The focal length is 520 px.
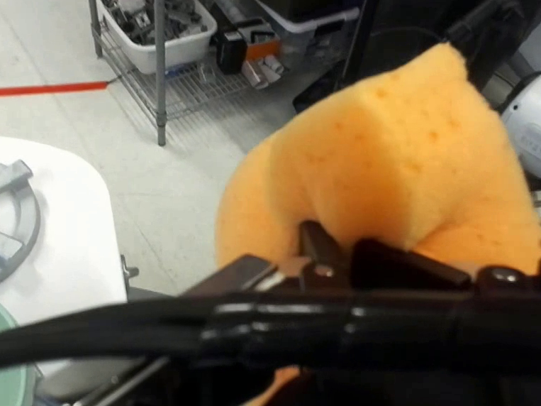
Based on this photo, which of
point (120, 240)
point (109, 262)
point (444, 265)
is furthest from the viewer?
point (120, 240)

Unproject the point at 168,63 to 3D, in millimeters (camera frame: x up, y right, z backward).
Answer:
(436, -319, -1605)

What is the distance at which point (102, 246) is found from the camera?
1.380ft

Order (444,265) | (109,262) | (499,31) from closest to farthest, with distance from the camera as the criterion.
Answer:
1. (444,265)
2. (109,262)
3. (499,31)

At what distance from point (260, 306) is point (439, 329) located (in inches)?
1.16

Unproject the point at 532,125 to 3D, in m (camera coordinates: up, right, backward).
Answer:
(0.090, 0.301, -0.613)

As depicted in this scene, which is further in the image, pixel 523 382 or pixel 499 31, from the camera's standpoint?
pixel 499 31

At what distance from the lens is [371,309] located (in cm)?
8.9

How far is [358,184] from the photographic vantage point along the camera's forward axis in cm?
13.4

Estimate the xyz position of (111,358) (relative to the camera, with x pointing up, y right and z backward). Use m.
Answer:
(-0.027, -0.028, -0.090)

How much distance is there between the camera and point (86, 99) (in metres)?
1.717

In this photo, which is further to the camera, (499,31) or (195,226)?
(195,226)

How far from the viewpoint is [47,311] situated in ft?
1.255

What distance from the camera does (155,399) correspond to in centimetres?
8.7

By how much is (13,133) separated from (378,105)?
1683 mm

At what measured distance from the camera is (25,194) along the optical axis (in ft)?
1.396

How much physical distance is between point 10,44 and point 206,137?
0.803 metres

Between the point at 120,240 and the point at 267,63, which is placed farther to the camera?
the point at 267,63

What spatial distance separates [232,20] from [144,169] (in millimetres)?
560

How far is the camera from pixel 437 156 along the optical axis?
0.131 m

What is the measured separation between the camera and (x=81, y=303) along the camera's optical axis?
1.279 feet

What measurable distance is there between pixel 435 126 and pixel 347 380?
0.075 meters

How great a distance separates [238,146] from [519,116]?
1148mm
